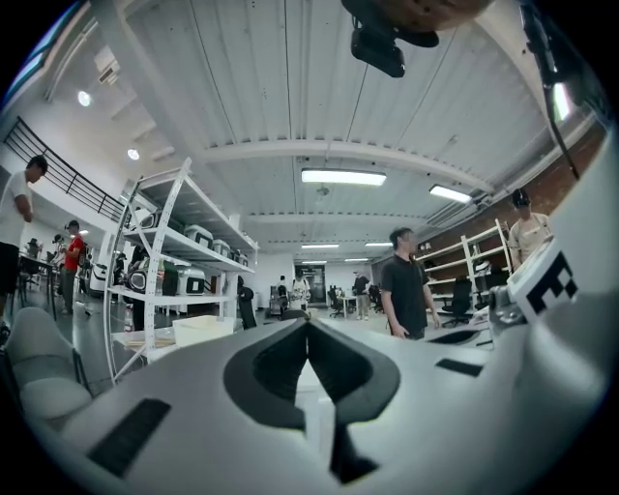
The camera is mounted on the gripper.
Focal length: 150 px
Work out how far the spot at pixel (x=206, y=300) is from the camera's viewpoint. [metres] Round it.
=> It's 1.0 m away.
Estimate depth: the spot at pixel (x=203, y=302). [metres] Round it.
=> I'd say 1.0 m.
Compute the depth of the spot at pixel (x=350, y=220) in camera coordinates. [metres] Round it.
=> It's about 3.5 m away.
Ranking the spot at pixel (x=255, y=163) and the spot at pixel (x=435, y=297) by distance from the camera, which comes out farther?
=> The spot at pixel (x=435, y=297), I'd say.
Depth to the spot at pixel (x=441, y=232), please. [metres] Round it.
=> It's 3.7 m away.
Camera distance of the spot at pixel (x=206, y=189), in metres? Round it.
=> 2.1 m.
